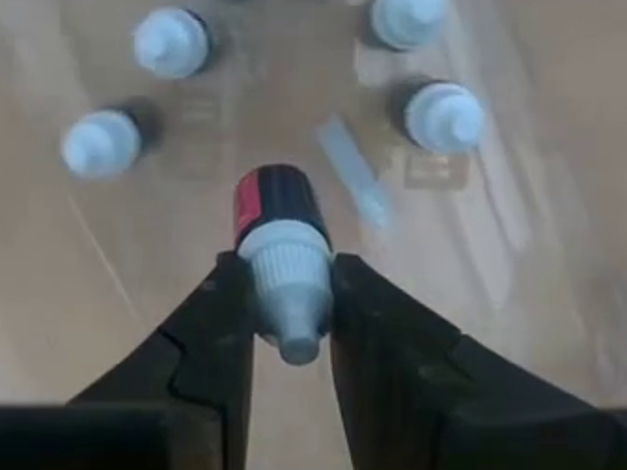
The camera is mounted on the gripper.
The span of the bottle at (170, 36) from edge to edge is 2.0 centimeters.
